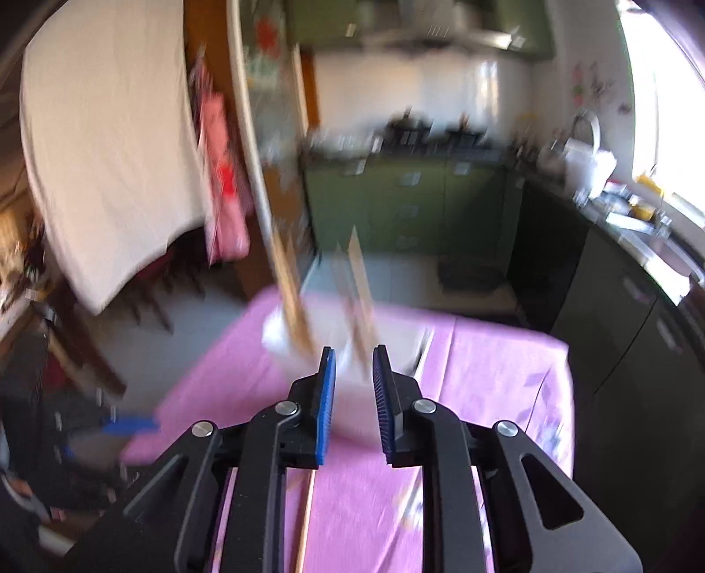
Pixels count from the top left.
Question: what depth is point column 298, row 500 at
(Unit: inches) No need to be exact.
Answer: Approximately 9 inches.

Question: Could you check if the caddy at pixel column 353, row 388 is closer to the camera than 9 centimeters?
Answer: No.

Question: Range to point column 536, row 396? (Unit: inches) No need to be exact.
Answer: Approximately 12 inches.

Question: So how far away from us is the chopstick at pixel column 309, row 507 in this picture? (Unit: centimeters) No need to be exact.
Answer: Approximately 23 centimeters.

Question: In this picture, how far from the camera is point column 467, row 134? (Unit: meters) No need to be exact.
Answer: Approximately 1.42 meters.

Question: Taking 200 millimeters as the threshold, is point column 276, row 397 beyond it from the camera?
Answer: Yes.

